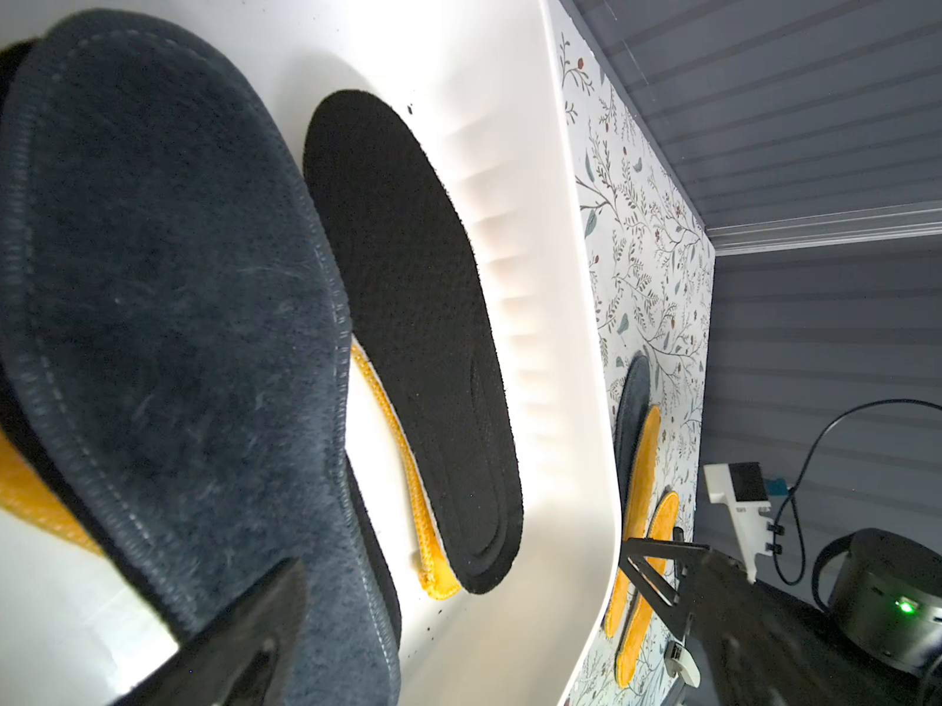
Question: To reach the orange-yellow insole at x=670, y=506, which is stationary, would the black insole at x=391, y=222 move closer to the camera or farther from the camera?
Answer: Farther

Question: Is the black insole at x=391, y=222 sitting left or right of the orange-yellow insole at x=670, y=506 in the photo?
Answer: Left

Question: Looking at the frame, which way is the black insole at x=391, y=222 from the orange-yellow insole at x=670, y=506, up or down?
Answer: Up

